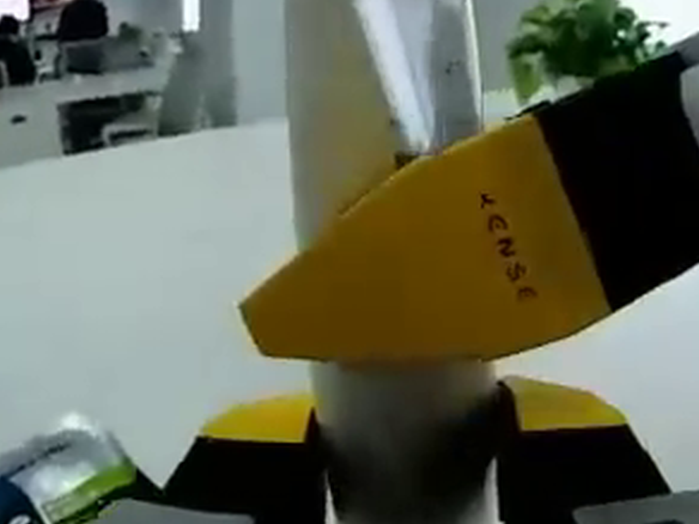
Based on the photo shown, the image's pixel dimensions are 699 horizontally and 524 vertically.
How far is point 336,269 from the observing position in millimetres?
66

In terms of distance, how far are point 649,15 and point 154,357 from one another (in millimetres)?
2485

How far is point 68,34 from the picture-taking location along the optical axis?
3.375 m

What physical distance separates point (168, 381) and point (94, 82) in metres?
2.819

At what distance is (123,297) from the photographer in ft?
1.553

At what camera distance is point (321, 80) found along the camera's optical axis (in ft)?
0.229

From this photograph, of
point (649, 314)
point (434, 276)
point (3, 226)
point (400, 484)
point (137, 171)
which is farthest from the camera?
point (137, 171)

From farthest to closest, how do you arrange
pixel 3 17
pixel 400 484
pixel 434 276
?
pixel 3 17
pixel 400 484
pixel 434 276

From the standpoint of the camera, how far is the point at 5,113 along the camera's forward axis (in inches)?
72.43

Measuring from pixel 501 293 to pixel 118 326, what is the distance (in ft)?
1.428

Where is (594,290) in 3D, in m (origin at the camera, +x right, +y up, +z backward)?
(0.030, -0.005, -0.057)

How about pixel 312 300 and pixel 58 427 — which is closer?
pixel 312 300

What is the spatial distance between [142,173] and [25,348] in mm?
533

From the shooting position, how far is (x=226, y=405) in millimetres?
342

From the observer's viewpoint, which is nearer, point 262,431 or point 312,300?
point 312,300

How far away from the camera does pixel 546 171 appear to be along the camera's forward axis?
0.055 meters

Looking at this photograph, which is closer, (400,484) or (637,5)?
(400,484)

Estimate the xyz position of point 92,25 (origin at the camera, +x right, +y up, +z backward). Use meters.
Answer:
(-2.216, 1.814, -3.500)

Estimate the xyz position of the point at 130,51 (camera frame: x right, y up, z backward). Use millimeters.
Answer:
(-1739, 1515, -3411)

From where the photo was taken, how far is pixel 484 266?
0.060 metres

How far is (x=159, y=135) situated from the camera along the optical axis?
6.911 ft

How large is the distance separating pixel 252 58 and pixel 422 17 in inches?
116.10

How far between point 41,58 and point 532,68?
3842 mm
